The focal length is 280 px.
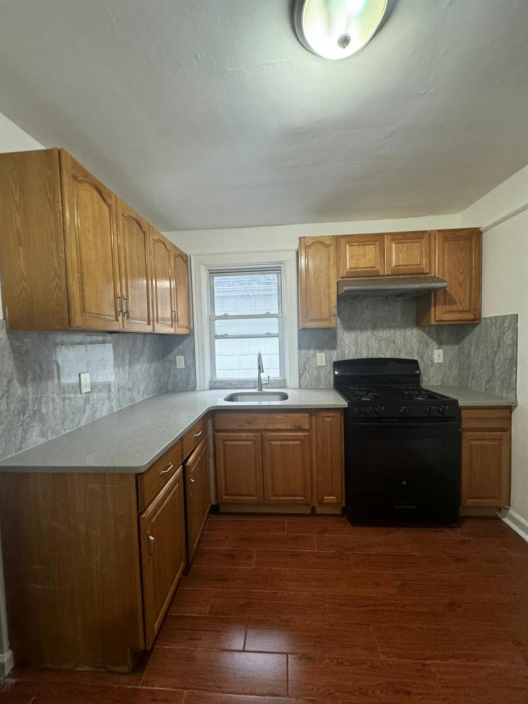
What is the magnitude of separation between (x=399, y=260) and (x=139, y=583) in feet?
8.57

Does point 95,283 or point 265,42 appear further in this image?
point 95,283

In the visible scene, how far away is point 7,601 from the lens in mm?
1211

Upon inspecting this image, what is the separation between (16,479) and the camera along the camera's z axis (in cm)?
116

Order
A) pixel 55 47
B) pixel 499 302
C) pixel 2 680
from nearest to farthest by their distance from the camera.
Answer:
pixel 55 47, pixel 2 680, pixel 499 302

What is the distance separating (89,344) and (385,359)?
7.78 feet

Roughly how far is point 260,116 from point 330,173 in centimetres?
66

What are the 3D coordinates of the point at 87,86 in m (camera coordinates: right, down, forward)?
(-0.72, -1.08, 1.16)

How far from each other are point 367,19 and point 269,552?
2.57 m

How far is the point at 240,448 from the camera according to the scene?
2.20 meters

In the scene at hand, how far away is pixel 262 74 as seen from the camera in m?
1.13

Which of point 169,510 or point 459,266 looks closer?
point 169,510

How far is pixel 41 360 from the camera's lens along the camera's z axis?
55.1 inches

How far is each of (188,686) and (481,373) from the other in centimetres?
267

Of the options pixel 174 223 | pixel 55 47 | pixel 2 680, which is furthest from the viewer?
pixel 174 223

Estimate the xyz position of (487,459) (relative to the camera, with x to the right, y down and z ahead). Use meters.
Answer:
(1.64, 0.79, 2.07)

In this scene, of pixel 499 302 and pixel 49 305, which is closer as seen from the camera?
pixel 49 305

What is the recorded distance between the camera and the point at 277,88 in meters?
1.19

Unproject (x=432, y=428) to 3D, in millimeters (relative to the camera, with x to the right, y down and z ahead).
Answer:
(1210, 550, 2029)

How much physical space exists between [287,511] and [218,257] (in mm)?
2304

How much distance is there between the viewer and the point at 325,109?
51.4 inches

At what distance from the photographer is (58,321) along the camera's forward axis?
1.18 metres

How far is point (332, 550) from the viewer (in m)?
1.85
